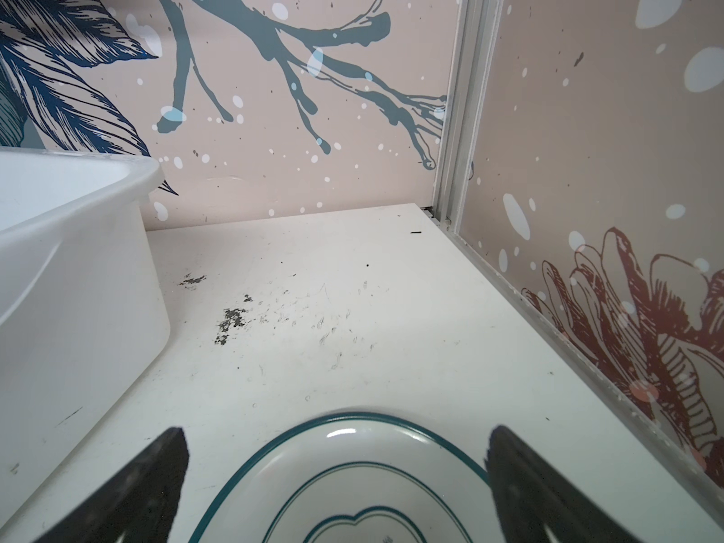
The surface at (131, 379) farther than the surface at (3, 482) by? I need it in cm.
8.0

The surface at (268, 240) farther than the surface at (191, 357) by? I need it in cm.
16.0

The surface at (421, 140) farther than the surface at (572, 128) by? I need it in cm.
18.2

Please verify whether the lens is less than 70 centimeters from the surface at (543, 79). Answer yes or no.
yes

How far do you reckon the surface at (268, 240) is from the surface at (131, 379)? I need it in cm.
23.2

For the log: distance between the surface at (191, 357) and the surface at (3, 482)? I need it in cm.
12.2

